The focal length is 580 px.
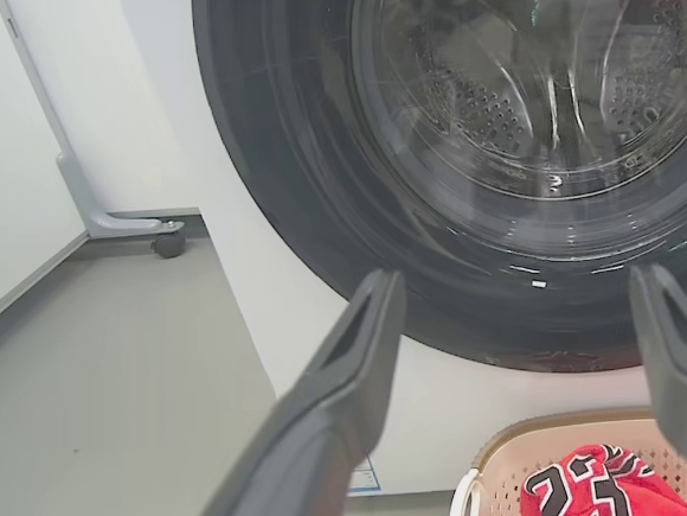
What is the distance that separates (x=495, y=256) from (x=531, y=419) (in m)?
0.18

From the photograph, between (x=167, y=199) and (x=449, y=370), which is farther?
(x=167, y=199)

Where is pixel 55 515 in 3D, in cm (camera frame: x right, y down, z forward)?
(-29.5, 27.0, 75.1)

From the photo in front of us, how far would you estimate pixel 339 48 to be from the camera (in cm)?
39.4

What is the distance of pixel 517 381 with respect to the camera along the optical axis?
0.50 metres

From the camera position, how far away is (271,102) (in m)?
0.39

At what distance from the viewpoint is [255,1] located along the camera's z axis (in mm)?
362

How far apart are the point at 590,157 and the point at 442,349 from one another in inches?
7.45

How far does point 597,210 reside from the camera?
43.0 centimetres

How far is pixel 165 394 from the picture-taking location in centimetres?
87.8

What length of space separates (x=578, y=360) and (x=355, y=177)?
0.21m

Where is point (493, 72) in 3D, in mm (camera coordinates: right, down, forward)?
(110, -138, 421)

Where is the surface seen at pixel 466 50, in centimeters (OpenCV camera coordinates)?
(8.8, -15.2, 41.6)

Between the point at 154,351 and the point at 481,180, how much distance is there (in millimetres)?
646

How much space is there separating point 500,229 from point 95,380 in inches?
26.95

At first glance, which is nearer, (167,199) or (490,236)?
(490,236)

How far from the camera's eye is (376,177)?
42.9 centimetres

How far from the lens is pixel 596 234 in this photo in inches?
16.72

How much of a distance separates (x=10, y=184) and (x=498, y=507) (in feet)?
2.75

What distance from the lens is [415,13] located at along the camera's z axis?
39.7 cm

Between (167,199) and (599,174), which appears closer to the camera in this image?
(599,174)
